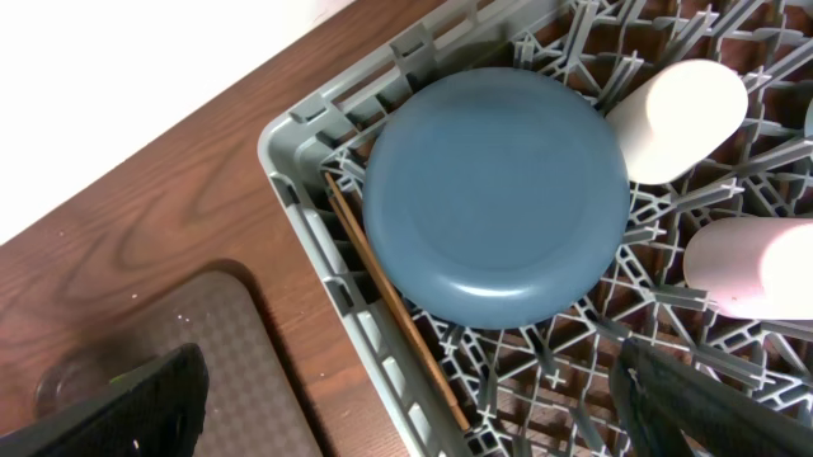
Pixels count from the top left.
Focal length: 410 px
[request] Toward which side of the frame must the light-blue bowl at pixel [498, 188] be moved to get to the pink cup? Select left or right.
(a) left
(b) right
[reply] b
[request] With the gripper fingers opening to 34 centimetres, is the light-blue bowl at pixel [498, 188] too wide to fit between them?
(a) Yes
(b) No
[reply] b
